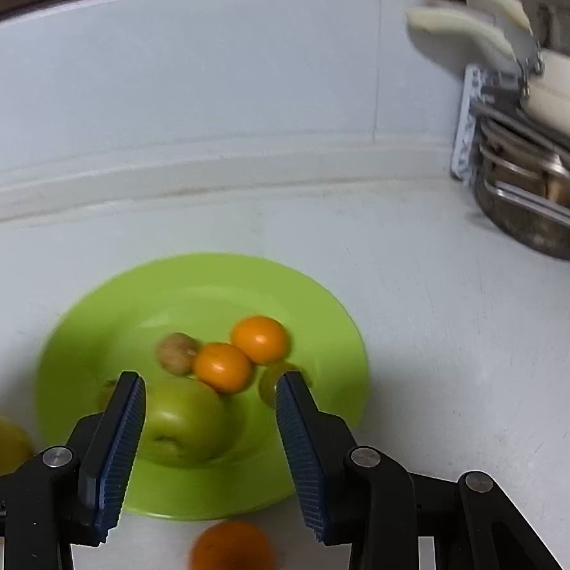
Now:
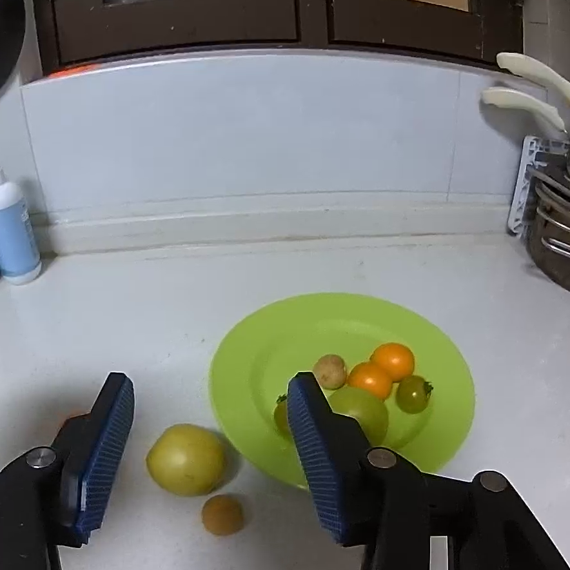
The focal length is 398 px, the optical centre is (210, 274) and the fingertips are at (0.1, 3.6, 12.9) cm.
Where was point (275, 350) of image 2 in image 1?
[126, 324]
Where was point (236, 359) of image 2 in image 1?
[76, 336]
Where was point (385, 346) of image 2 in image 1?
[251, 320]
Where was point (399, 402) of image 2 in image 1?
[261, 394]
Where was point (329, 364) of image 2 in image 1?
[171, 346]
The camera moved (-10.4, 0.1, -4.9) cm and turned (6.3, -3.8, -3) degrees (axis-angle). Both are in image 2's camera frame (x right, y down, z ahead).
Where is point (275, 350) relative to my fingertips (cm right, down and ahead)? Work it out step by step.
Match in image 1: (126, 324)
Lens distortion: small
Corrected for the turn = (126, 324) rotated by (-6.3, 3.8, 3) degrees = (148, 365)
Parallax in x = 148 - 275 = -127 px
Pixels from centre = 148 - 210 = -62 px
Depth = (focal length * move right - pixels from centre * move ahead) / parallax = (398 * (-10.4) - (-62) * (-4.9)) / (-127) = (-4139.2 - 303.8) / (-127) = -4443 / (-127) = 35.0 cm
Right of the camera ≈ 5.9 cm
Down from the camera ≈ 6.9 cm
Offset = (right, down, depth) - fingertips = (5.9, 6.9, 35.0) - (0.1, 3.6, 12.9) = (5.8, 3.3, 22.1) cm
Would the fingertips close on that exact spot? no
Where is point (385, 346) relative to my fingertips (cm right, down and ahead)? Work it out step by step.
Match in image 1: (251, 320)
Lens distortion: too large to triangulate
Depth by eye ≈ 30.0 cm
Right of the camera ≈ 14.4 cm
Down from the camera ≈ 5.9 cm
Offset = (right, down, depth) - fingertips = (14.4, 5.9, 30.0) - (0.1, 3.6, 12.9) = (14.3, 2.3, 17.1) cm
Would the fingertips close on that exact spot? no
